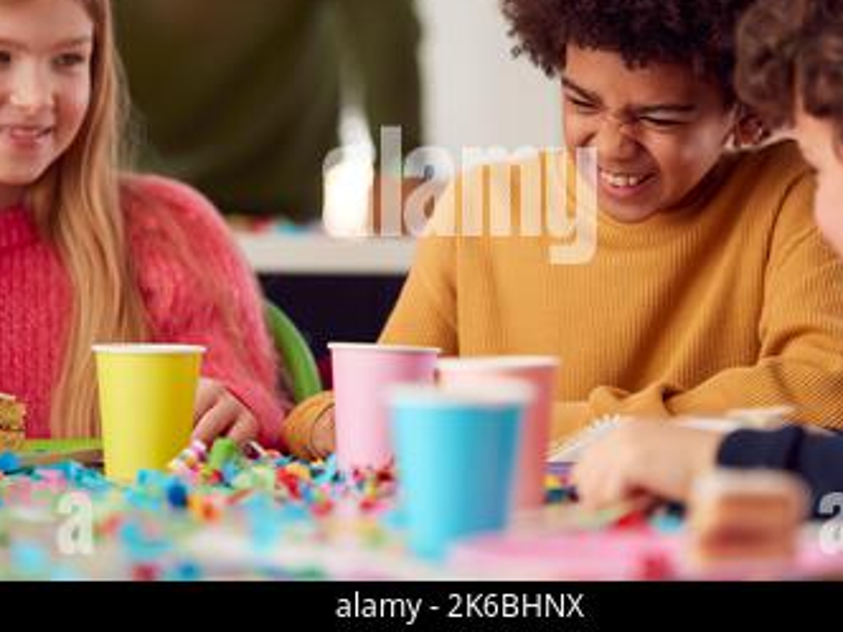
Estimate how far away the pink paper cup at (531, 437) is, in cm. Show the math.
Edge pixels: (517, 355), (517, 510)
Real size ≈ 10.1 cm
Apparent size = 510 - 355 = 155 px
Focal length ≈ 3820 px
Distance from the camera = focal length × real size / apparent size = 3820 × 10.1 / 155 = 248.9 cm
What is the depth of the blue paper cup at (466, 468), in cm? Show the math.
Edge pixels: (440, 384), (440, 557)
Real size ≈ 10.4 cm
Apparent size = 557 - 384 = 173 px
Distance from the camera = focal length × real size / apparent size = 3820 × 10.4 / 173 = 229.6 cm
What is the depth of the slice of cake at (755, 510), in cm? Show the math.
Edge pixels: (687, 513), (807, 513)
Real size ≈ 6.9 cm
Apparent size = 807 - 687 = 120 px
Distance from the camera = focal length × real size / apparent size = 3820 × 6.9 / 120 = 219.7 cm
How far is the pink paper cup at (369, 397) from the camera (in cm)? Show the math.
Edge pixels: (378, 344), (378, 471)
Real size ≈ 9.2 cm
Apparent size = 471 - 344 = 127 px
Distance from the camera = focal length × real size / apparent size = 3820 × 9.2 / 127 = 276.7 cm
